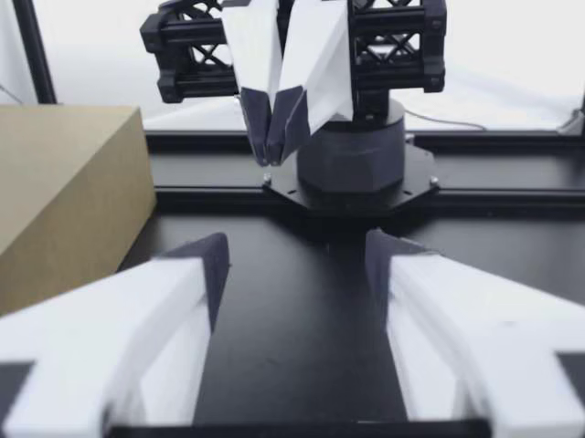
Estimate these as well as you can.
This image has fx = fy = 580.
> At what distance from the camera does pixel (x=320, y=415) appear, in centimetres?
41.3 cm, roughly.
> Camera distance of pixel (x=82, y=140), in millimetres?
I'd say 539 mm.
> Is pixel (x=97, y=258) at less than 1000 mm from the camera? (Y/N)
Y
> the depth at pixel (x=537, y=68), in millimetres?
Approximately 796 mm.
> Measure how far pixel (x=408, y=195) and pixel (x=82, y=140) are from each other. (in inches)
Around 13.0 in.
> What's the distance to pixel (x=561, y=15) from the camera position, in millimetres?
Maybe 749 mm.
